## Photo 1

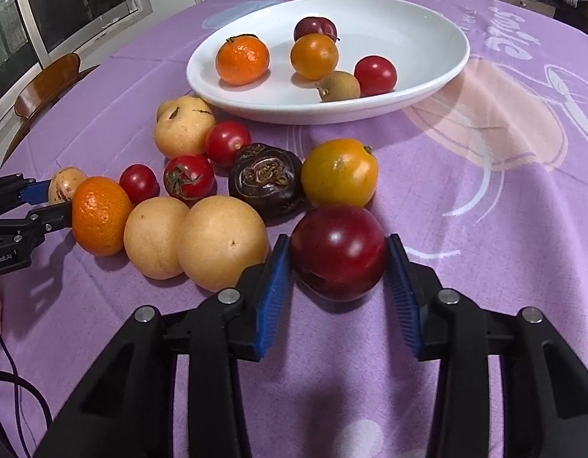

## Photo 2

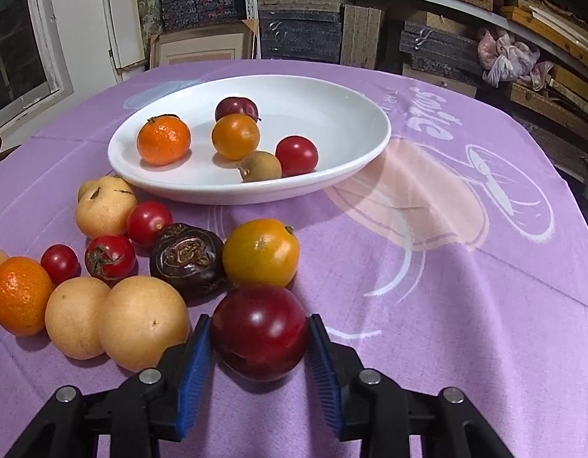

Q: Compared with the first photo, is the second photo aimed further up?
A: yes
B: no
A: A
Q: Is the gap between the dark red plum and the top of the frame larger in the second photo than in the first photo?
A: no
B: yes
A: B
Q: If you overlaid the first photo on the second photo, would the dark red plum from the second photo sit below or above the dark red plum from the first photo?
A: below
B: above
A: A
